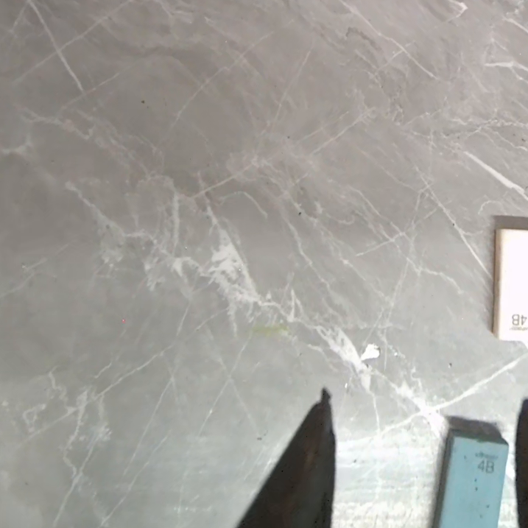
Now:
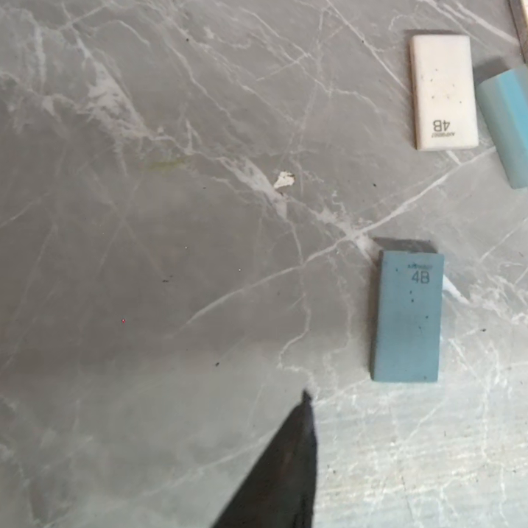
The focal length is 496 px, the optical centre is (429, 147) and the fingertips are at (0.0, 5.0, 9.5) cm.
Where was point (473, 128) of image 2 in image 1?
out of view
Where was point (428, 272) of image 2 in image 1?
[493, 462]
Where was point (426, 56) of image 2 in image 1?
[511, 250]
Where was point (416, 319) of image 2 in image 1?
[478, 506]
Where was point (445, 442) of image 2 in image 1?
out of view
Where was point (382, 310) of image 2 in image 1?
[448, 492]
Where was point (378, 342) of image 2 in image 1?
[441, 521]
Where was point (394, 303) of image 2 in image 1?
[459, 490]
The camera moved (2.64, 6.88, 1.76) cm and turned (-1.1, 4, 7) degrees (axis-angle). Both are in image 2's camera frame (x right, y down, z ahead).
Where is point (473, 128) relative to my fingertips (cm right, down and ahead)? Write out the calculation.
In image 1: out of view, so can't triangulate
Estimated depth ≈ 20.2 cm
Right of the camera = (x − centre x) × depth ÷ focal length = (473 − 429) × 20.2 ÷ 496 = 1.8 cm
Down from the camera = (y − centre y) × depth ÷ focal length = (128 − 147) × 20.2 ÷ 496 = -0.8 cm
Offset = (right, down, depth) − fingertips = (1.8, -0.8, 20.2) − (0.0, 5.0, 9.5) = (1.8, -5.8, 10.7) cm
Is that point where the fingertips would close? no
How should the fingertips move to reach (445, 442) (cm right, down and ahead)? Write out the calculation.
In image 1: out of view, so can't triangulate
Estimated depth ≈ 19.1 cm
Right of the camera ≈ 0.6 cm
Down from the camera ≈ 10.7 cm
Offset = (right, down, depth) − fingertips = (0.6, 10.7, 19.1) − (0.0, 5.0, 9.5) = (0.6, 5.7, 9.6) cm
Is that point where the fingertips would close? no
